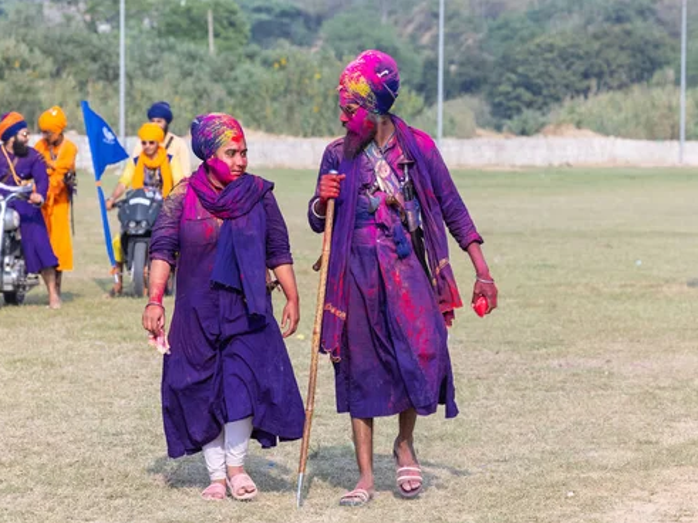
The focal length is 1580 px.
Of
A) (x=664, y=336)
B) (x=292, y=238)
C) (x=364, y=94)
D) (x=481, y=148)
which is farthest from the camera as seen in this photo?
(x=481, y=148)

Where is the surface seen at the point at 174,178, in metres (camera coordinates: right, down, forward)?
(-1.47, -0.70, 13.28)

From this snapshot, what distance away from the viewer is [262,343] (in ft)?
21.2

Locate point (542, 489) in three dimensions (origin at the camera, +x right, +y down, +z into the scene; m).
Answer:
(0.83, 0.98, 6.74)

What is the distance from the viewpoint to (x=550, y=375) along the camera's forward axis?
9905mm

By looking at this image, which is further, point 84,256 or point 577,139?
point 577,139

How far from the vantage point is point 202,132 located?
6458 millimetres

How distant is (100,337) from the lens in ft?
37.5

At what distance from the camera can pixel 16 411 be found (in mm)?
8542

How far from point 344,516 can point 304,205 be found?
23.3 meters

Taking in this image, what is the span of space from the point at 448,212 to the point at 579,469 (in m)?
1.45

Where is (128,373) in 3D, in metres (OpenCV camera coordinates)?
(-1.38, 0.70, 9.90)

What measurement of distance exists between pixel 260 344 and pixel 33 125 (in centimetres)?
4765

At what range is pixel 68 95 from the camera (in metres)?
54.0

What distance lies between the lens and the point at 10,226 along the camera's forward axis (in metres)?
12.7

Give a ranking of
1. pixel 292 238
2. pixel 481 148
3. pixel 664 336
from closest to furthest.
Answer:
1. pixel 664 336
2. pixel 292 238
3. pixel 481 148

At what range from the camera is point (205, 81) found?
65446 millimetres

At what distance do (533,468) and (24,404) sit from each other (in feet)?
10.1

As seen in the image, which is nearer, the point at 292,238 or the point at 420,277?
the point at 420,277

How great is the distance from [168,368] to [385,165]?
122cm

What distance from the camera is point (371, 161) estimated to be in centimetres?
644

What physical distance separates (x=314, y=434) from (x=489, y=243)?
42.5 ft

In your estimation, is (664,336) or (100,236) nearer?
(664,336)
